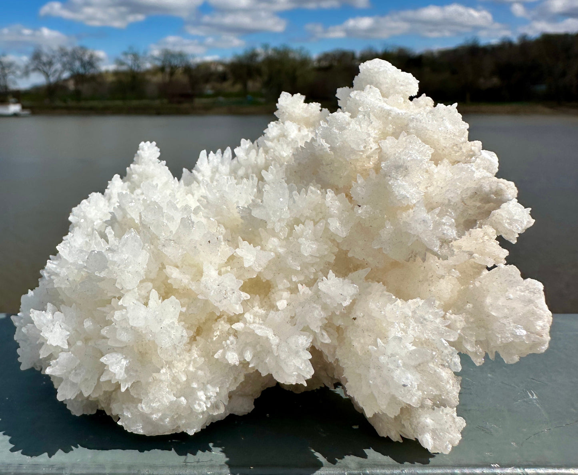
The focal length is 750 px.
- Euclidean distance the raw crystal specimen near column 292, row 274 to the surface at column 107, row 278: 0.042 m
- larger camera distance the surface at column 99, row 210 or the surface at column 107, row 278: The surface at column 99, row 210
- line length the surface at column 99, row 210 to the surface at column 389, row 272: 0.084 m
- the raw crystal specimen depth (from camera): 0.177 m
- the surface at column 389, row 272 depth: 0.184 m
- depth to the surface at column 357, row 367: 0.171 m
